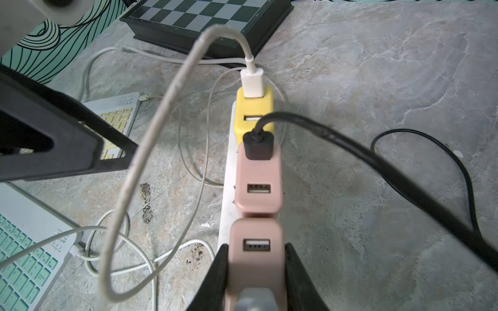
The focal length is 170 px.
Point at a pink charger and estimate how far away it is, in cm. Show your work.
Location: (255, 272)
Edge pixels: (228, 264), (285, 264)
Apparent span = 285 − 228 = 57 px
Real span ≈ 2.6 cm
Distance from the camera = focal length × real span / apparent span = 170 × 2.6 / 57 = 7.8 cm
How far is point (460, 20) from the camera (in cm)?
24.0
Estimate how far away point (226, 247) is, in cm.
9.0
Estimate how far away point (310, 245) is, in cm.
16.9
